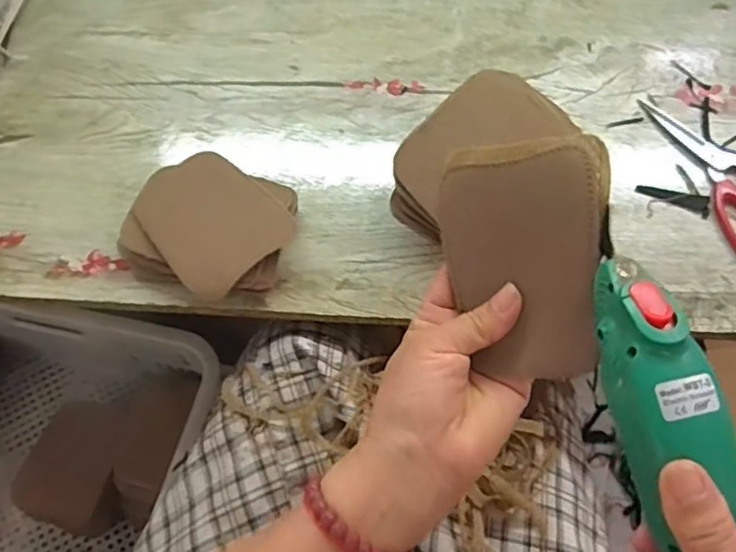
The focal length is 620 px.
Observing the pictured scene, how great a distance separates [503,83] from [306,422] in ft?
0.945

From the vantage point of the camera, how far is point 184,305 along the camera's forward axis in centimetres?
48.2

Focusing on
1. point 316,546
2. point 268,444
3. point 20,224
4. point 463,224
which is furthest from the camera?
point 20,224

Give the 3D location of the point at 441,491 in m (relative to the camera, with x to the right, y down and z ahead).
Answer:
(0.037, 0.105, 0.301)

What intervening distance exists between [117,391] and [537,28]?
661mm

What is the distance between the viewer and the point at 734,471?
24.7cm

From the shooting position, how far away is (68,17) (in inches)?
24.56

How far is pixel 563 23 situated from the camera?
1.857 feet

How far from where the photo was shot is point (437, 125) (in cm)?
45.1

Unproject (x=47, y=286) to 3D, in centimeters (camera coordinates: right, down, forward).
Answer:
(-24.6, 0.9, 49.7)

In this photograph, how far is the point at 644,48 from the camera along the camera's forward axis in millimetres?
549

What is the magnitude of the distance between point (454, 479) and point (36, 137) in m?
0.480

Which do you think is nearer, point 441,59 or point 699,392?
point 699,392

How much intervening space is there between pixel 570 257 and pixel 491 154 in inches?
2.72

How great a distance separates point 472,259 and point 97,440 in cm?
52.1

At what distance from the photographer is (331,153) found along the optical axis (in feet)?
1.719

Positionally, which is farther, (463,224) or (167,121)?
(167,121)

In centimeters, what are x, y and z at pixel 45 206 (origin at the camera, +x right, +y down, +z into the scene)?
(-26.6, -5.8, 53.4)

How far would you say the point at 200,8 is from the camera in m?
0.605

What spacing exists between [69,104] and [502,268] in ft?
1.483

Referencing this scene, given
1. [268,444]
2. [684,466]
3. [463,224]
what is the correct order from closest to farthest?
[684,466] < [463,224] < [268,444]

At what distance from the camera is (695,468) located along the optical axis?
0.755ft

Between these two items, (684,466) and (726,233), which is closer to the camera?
(684,466)
